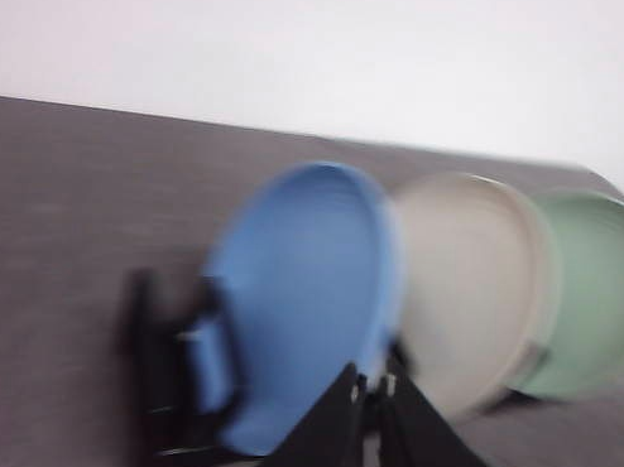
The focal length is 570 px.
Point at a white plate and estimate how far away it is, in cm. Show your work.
Location: (479, 287)
Edges: (471, 176), (483, 404)
Size in the image = sqrt((483 - 471)^2 + (404 - 176)^2) = 228 px
Actual size: about 17.9 cm
Depth = focal length * actual size / size in the image = 570 * 17.9 / 228 = 44.8 cm
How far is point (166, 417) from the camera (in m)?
0.39
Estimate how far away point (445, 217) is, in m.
0.49
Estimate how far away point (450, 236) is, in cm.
49.0
